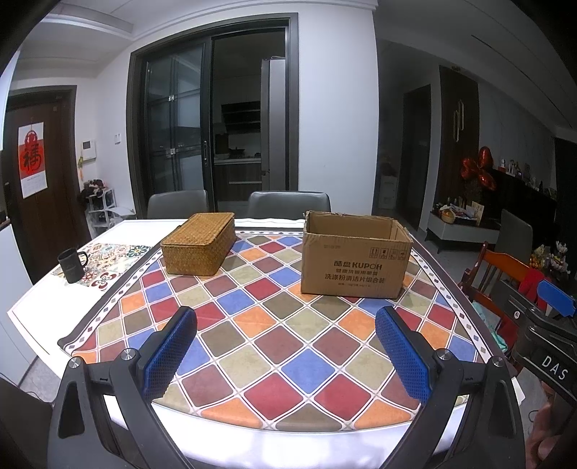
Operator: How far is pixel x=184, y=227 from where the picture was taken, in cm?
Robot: 63.1 centimetres
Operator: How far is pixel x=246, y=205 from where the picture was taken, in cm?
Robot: 344.9 centimetres
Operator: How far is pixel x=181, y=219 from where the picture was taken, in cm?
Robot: 105.0 centimetres
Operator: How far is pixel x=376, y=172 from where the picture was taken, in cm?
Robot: 152.9 centimetres
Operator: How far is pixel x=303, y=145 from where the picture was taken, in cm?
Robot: 148.4 centimetres
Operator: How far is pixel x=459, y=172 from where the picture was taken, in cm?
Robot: 200.3 centimetres
